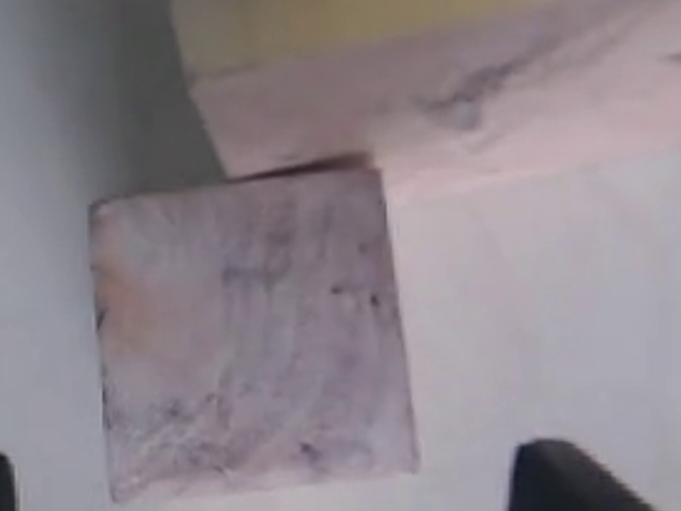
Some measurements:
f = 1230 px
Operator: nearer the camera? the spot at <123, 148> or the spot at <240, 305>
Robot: The spot at <240, 305> sits closer.
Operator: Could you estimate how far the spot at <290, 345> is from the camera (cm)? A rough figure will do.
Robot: Depth: 15 cm.
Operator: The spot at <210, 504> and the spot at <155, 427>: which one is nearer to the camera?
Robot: The spot at <155, 427> sits closer.
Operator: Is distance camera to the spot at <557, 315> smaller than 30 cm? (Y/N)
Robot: Y
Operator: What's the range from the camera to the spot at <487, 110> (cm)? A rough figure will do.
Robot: I'd say 16 cm.
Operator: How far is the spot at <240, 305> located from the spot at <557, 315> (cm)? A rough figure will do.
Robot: approx 6 cm
